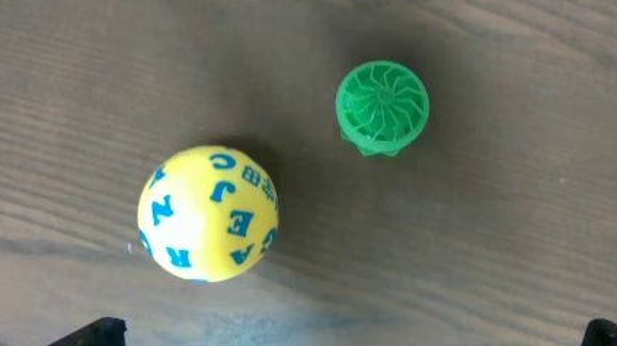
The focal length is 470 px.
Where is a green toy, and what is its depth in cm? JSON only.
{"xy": [383, 106], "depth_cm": 25.7}
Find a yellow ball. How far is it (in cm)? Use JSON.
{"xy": [208, 199], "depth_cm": 20.4}
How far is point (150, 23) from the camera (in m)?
0.287
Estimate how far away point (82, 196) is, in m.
0.262
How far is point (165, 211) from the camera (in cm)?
20.4
